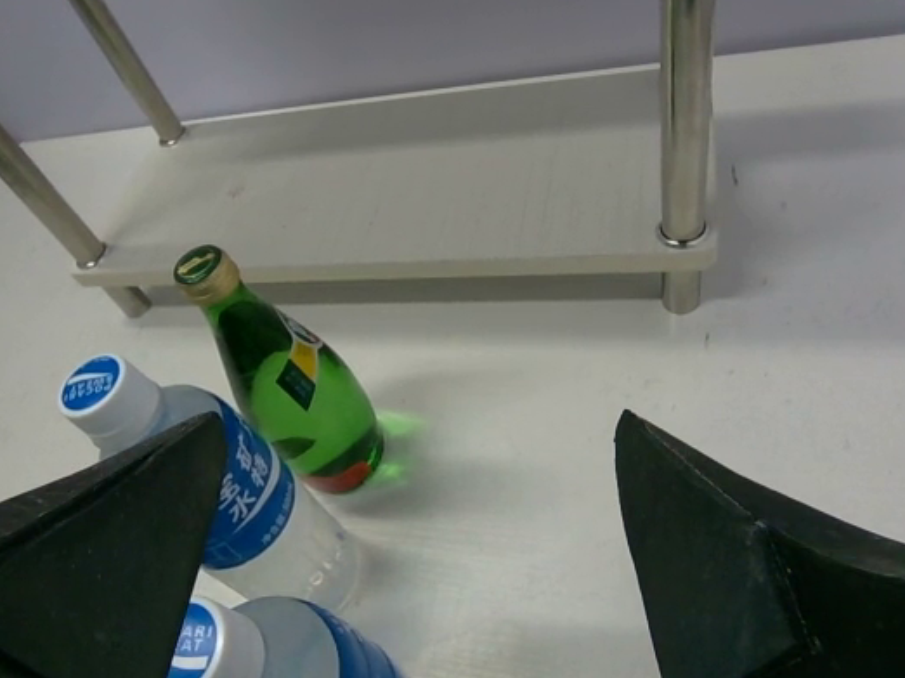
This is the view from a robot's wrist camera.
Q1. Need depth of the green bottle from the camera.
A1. About 36.3 centimetres

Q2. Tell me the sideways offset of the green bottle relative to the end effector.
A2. Left: 7.2 centimetres

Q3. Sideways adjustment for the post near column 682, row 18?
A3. Right: 11.2 centimetres

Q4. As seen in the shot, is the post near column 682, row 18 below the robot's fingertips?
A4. No

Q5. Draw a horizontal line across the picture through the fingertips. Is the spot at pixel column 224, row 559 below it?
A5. Yes

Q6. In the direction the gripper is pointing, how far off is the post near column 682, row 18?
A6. About 22.9 centimetres

